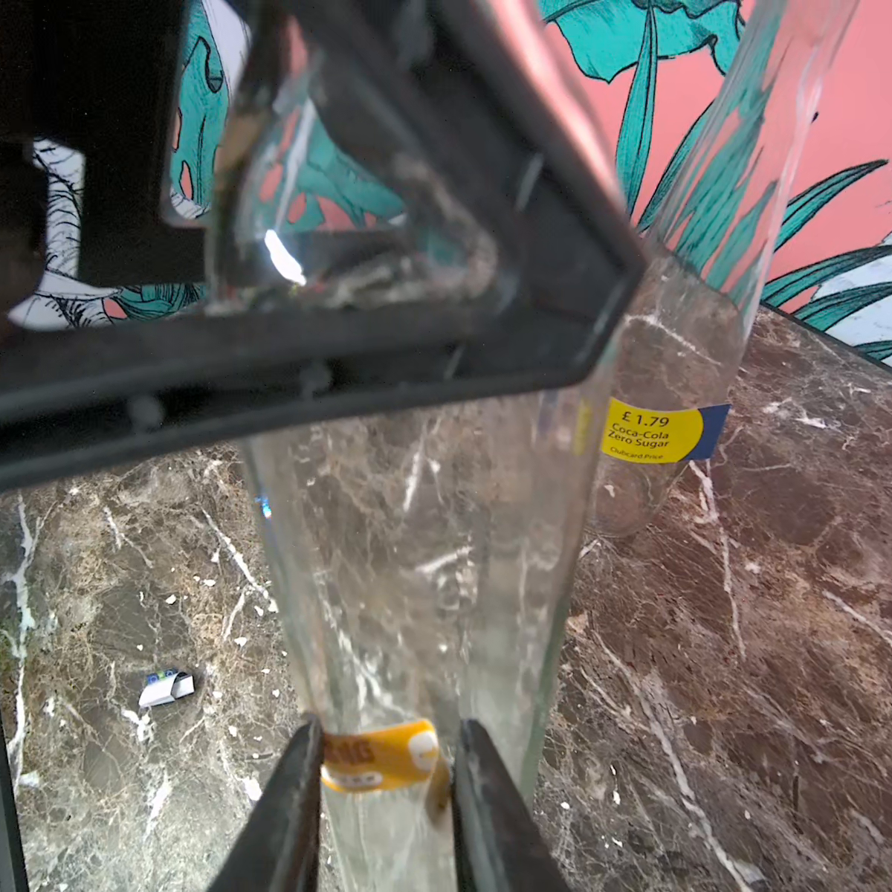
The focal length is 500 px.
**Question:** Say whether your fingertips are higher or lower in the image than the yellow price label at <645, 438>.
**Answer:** lower

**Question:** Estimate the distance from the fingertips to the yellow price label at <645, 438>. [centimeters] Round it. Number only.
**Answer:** 24

